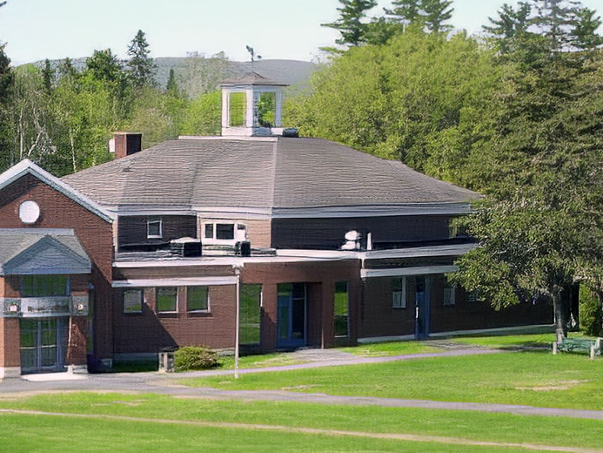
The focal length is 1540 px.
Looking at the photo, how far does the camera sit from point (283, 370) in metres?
61.1

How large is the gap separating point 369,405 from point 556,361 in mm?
15665

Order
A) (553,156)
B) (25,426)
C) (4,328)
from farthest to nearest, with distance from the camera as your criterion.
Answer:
1. (553,156)
2. (4,328)
3. (25,426)

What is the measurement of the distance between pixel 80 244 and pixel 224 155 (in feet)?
61.9

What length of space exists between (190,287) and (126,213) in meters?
11.1

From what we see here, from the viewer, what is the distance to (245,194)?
74836 millimetres

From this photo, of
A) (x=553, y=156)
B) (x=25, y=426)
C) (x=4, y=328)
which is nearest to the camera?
(x=25, y=426)

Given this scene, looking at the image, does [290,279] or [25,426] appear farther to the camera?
[290,279]

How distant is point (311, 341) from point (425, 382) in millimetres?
12989

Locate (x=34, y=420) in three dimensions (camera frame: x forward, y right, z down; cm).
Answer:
(4560, -794, 576)

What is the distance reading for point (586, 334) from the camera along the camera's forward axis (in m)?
76.0

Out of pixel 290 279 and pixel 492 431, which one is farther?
pixel 290 279

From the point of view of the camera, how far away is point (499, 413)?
49289mm

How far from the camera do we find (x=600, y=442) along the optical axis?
43140 mm

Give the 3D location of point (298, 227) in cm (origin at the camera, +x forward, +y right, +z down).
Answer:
(7351, -13, 6)

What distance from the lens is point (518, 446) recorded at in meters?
42.4

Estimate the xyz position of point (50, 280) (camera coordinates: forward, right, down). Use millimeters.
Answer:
(59322, -9720, 2069)

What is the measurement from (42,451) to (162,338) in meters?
25.1

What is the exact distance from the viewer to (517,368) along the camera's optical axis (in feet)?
201

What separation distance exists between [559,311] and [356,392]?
53.9 feet

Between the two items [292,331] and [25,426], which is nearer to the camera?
[25,426]

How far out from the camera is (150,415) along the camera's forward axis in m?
47.6

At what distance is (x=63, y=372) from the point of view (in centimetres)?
5977
